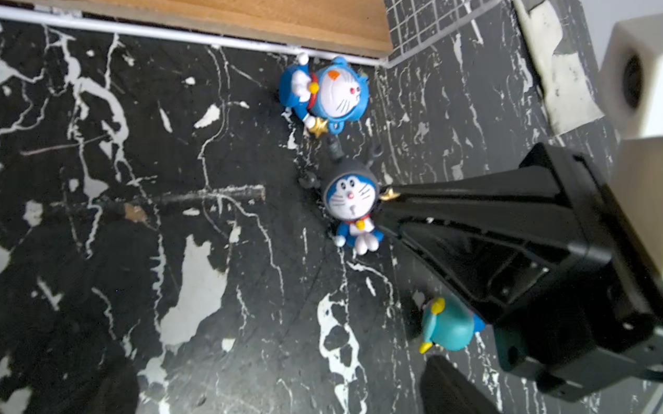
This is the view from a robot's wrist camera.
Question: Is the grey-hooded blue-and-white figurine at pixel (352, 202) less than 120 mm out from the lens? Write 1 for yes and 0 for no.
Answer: 0

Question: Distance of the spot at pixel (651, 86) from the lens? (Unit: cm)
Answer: 11.3 cm.

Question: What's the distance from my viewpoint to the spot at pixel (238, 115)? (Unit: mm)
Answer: 167 mm.

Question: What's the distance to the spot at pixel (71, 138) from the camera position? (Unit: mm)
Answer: 119 mm.

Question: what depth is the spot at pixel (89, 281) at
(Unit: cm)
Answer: 12.0 cm.

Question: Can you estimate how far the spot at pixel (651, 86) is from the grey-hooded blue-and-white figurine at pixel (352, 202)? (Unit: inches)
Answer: 4.1 in.

